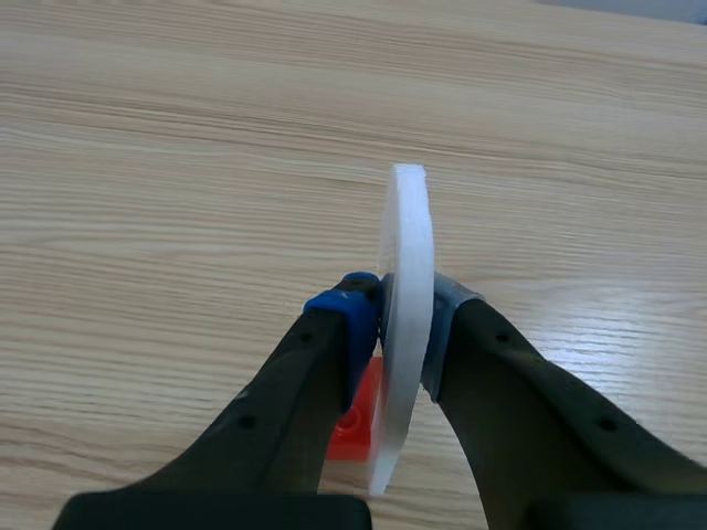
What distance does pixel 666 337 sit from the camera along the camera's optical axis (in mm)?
198

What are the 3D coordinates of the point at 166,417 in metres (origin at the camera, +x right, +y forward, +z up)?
(-0.069, 0.157, -0.052)

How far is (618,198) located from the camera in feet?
0.811

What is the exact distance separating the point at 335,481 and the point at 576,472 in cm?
10.1

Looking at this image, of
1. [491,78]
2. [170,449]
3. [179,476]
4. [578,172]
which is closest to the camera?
[179,476]

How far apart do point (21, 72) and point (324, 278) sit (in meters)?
0.225

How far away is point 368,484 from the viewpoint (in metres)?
0.151

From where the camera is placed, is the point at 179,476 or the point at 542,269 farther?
the point at 542,269

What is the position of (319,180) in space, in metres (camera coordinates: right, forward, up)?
(-0.020, 0.230, 0.049)

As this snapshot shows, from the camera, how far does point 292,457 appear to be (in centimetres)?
8.1

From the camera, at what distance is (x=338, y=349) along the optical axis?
0.114 m

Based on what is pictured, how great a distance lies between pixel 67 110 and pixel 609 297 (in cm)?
30.2

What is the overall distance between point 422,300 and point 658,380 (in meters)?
0.145

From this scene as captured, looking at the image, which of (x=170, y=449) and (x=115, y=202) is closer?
(x=170, y=449)

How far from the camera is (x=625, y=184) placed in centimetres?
25.4

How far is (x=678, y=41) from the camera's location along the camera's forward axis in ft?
1.193

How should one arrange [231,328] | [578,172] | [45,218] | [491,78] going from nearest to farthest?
[231,328] < [45,218] < [578,172] < [491,78]

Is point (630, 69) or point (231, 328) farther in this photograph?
point (630, 69)

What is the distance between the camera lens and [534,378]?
0.090 meters

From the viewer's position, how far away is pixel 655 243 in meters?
0.231

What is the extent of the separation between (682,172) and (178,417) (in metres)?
0.310

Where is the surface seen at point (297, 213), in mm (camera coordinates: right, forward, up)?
(-29, 215, 30)

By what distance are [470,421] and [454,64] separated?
271mm
